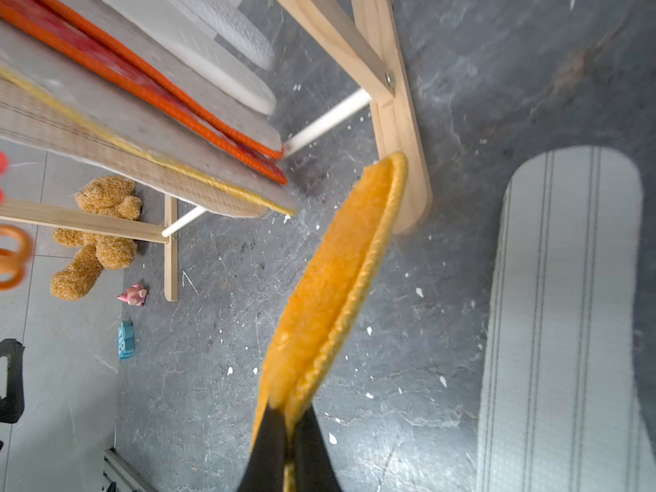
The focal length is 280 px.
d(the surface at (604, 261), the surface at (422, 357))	4.4 inches
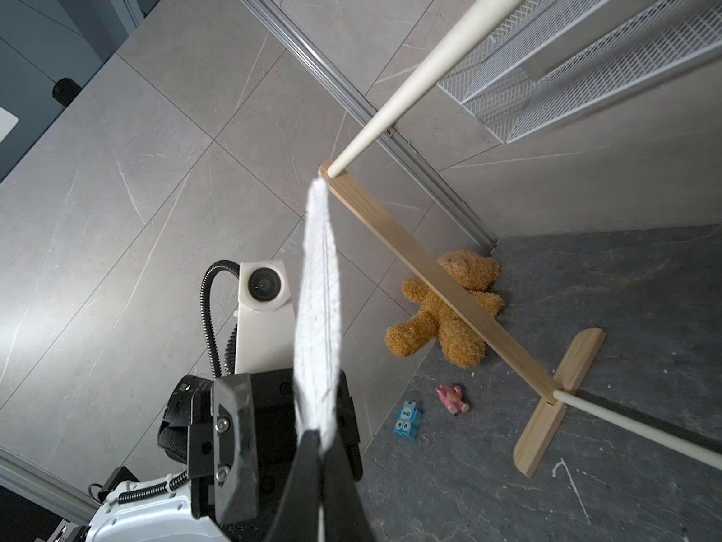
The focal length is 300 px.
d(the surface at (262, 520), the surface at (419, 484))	19.6 inches
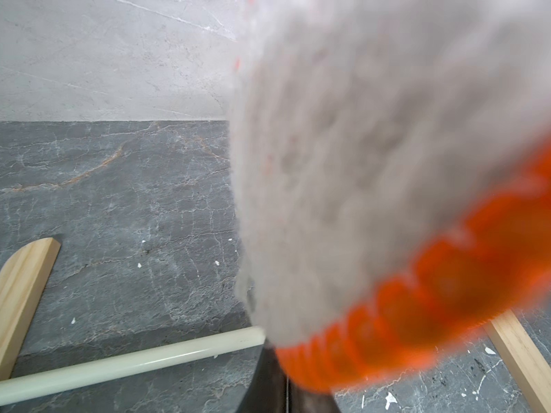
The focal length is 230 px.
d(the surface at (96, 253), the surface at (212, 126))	8.5 inches
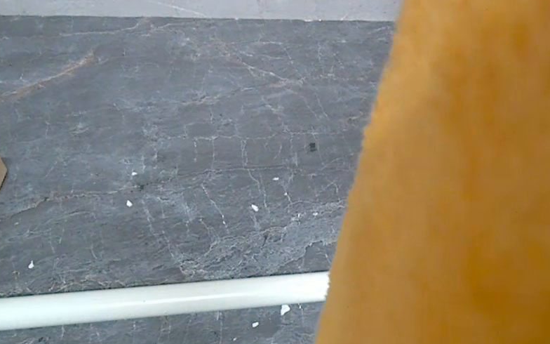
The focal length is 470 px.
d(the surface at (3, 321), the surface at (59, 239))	2.5 inches
